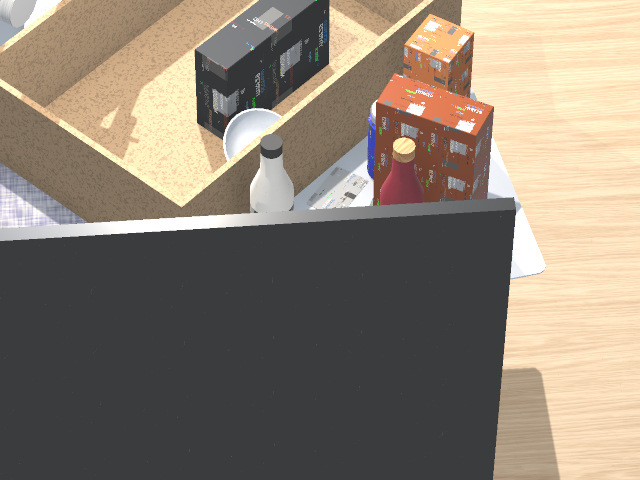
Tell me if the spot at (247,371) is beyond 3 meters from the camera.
Yes
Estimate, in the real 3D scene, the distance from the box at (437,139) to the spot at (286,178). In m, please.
0.21 meters
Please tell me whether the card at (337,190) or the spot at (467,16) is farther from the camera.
The spot at (467,16)
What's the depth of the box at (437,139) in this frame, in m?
3.89 meters
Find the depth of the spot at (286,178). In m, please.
3.89 meters
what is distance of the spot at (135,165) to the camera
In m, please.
4.12 meters
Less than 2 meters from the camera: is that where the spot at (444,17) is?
No
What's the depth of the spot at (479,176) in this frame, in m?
3.94 meters
